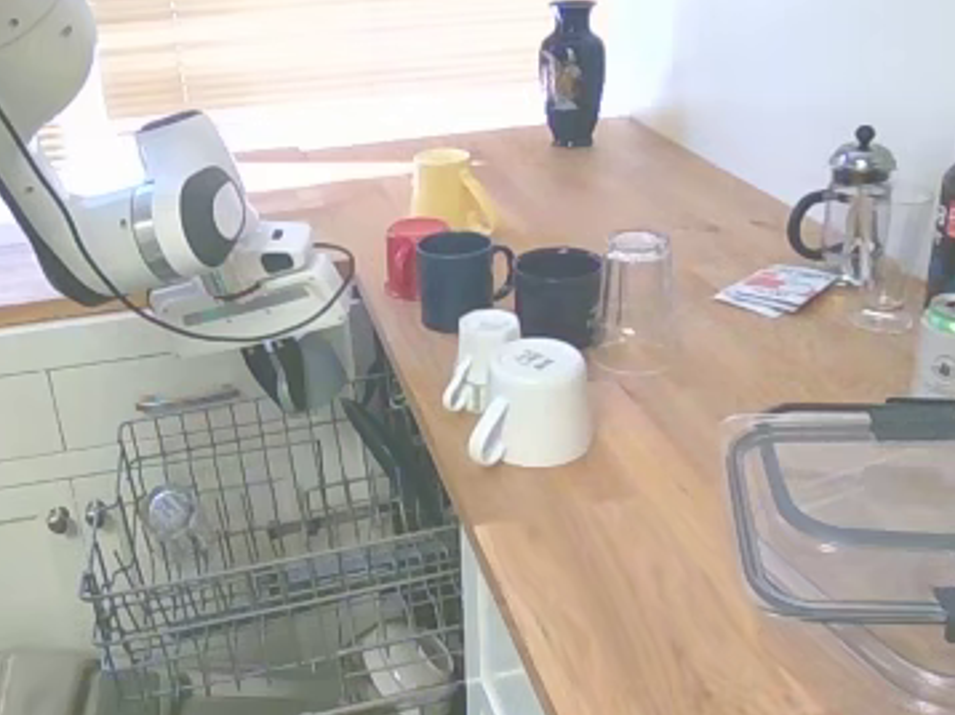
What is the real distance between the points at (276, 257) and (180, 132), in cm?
15.3
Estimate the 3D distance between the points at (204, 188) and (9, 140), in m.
0.17
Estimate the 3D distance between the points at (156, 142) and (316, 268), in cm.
20.0
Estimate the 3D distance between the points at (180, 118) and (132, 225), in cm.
12.4
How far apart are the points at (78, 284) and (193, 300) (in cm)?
16.9
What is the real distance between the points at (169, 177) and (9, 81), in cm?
20.3
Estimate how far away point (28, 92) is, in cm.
76.0
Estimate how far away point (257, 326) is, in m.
1.09
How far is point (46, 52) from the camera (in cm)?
73.4
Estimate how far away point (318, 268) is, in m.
1.06
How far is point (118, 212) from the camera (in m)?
0.93
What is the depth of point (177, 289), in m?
1.10
